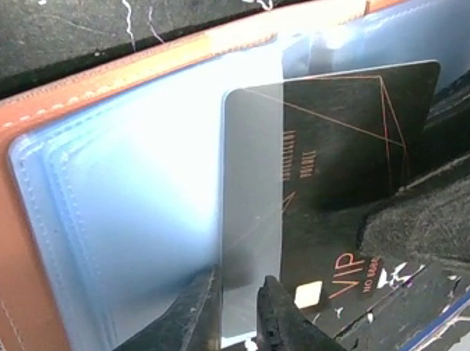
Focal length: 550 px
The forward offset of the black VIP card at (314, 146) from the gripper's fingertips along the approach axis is 1.6 cm.
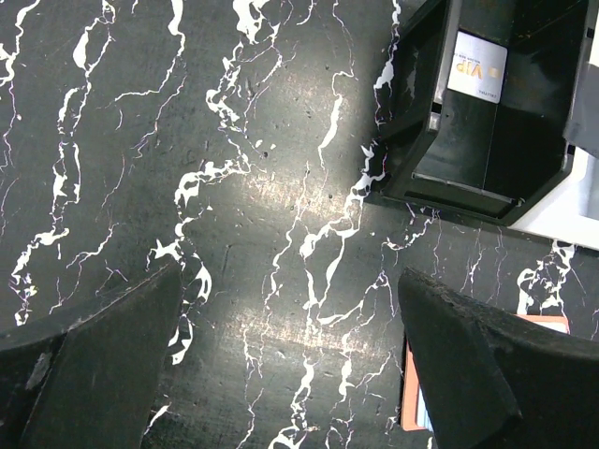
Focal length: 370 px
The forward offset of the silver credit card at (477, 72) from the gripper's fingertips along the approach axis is 24.1 cm.
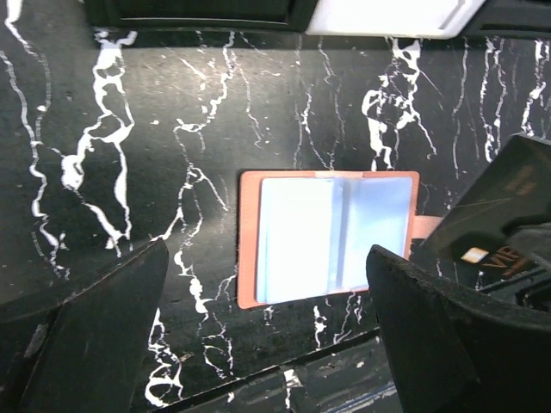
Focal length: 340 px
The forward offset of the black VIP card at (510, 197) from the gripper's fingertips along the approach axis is 2.7 cm.
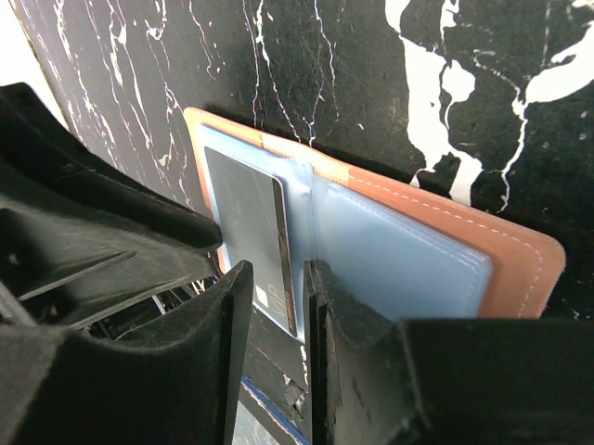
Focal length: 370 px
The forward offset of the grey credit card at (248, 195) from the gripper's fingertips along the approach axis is 2.3 cm.
